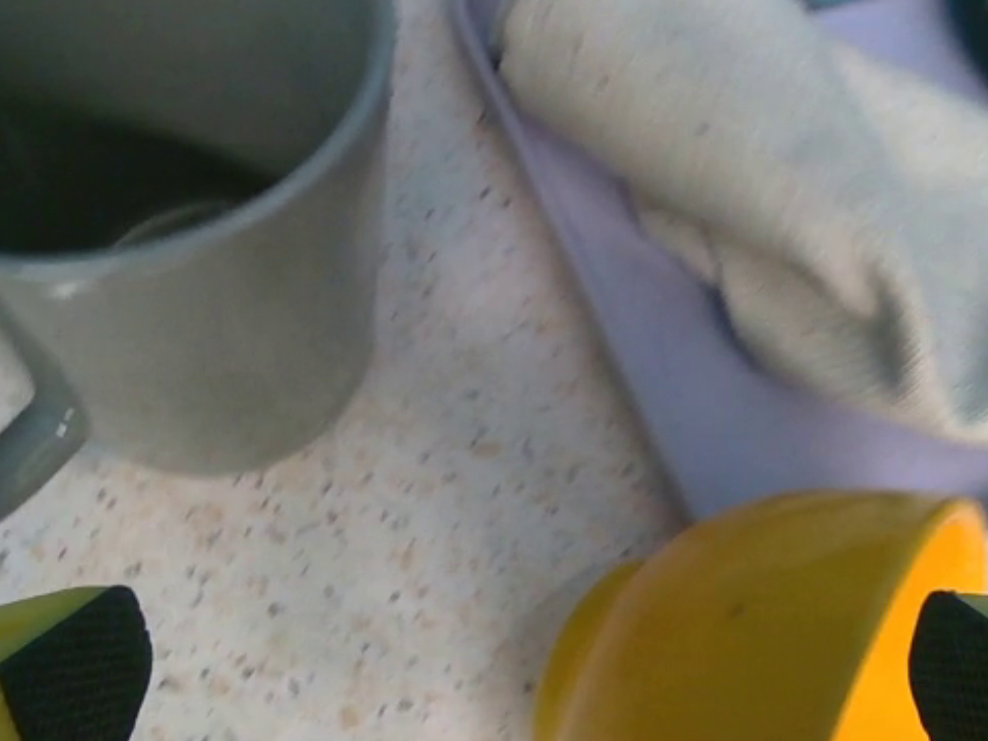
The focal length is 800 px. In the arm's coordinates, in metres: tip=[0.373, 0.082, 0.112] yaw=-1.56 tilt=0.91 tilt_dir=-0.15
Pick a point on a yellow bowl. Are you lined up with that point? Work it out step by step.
Yellow bowl: at (726, 694)
Going straight down, the gripper lands at: (441, 662)
Offset right in the picture: about 0.030 m
Offset up in the picture: about -0.006 m
Picture right, in the arm's axes = (cos(yaw), sin(yaw)) = (cos(-1.56), sin(-1.56)) = (0.011, -1.000)
Picture up, in the arm's axes = (-sin(yaw), cos(yaw)) = (1.000, 0.011)
Move = offset right * picture right + offset up * picture up = 0.030 * (0.011, -1.000) + (-0.006) * (1.000, 0.011) = (-0.006, -0.030) m
Goal = tip + move = (0.373, 0.082) + (-0.006, -0.030) = (0.367, 0.052) m
Distance to move = sqrt((-0.006)^2 + (-0.030)^2) = 0.031 m
Lined up (within 0.02 m)? 0.031 >= 0.02, so no
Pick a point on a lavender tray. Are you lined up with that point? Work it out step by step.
Lavender tray: at (738, 434)
Going straight down, the gripper lands at: (441, 662)
Offset right in the picture: about 0.075 m
Offset up in the picture: about 0.057 m
Picture right, in the arm's axes = (cos(yaw), sin(yaw)) = (cos(-1.56), sin(-1.56)) = (0.011, -1.000)
Picture up, in the arm's axes = (-sin(yaw), cos(yaw)) = (1.000, 0.011)
Move = offset right * picture right + offset up * picture up = 0.075 * (0.011, -1.000) + 0.057 * (1.000, 0.011) = (0.058, -0.074) m
Goal = tip + move = (0.373, 0.082) + (0.058, -0.074) = (0.431, 0.008) m
Distance to move = sqrt(0.058^2 + (-0.074)^2) = 0.094 m
Lined up (within 0.02 m)? 0.094 >= 0.02, so no
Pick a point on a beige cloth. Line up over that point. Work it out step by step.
Beige cloth: at (921, 259)
Going straight down, the gripper lands at: (441, 662)
Offset right in the picture: about 0.115 m
Offset up in the picture: about 0.096 m
Picture right, in the arm's axes = (cos(yaw), sin(yaw)) = (cos(-1.56), sin(-1.56)) = (0.011, -1.000)
Picture up, in the arm's axes = (-sin(yaw), cos(yaw)) = (1.000, 0.011)
Move = offset right * picture right + offset up * picture up = 0.115 * (0.011, -1.000) + 0.096 * (1.000, 0.011) = (0.097, -0.114) m
Goal = tip + move = (0.373, 0.082) + (0.097, -0.114) = (0.470, -0.032) m
Distance to move = sqrt(0.097^2 + (-0.114)^2) = 0.150 m
Lined up to begin with (within 0.02 m)? 0.150 >= 0.02, so no
